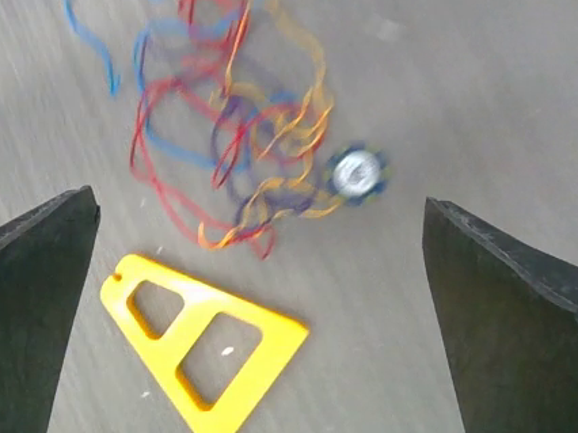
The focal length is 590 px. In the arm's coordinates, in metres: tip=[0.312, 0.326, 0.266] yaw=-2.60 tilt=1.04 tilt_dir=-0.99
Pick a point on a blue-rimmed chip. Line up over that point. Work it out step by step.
Blue-rimmed chip: at (358, 163)
Where the gripper would land: (289, 226)
Gap right in the image ≈ 0.047 m
Gap up in the image ≈ 0.043 m
Image right, in the arm's axes = (cos(yaw), sin(yaw)) = (cos(-2.60), sin(-2.60)) = (-0.857, -0.516)
Image up, in the arm's axes = (-sin(yaw), cos(yaw)) = (0.516, -0.857)
Move = gap right × image right + gap up × image up = 0.047 × (-0.857, -0.516) + 0.043 × (0.516, -0.857) = (-0.018, -0.061) m
Target = tip + move = (0.312, 0.326) + (-0.018, -0.061) = (0.294, 0.265) m
Length of the move = √((-0.018)² + (-0.061)²) = 0.064 m
Lined up to begin with (within 0.02 m)? 0.064 ≥ 0.02, so no
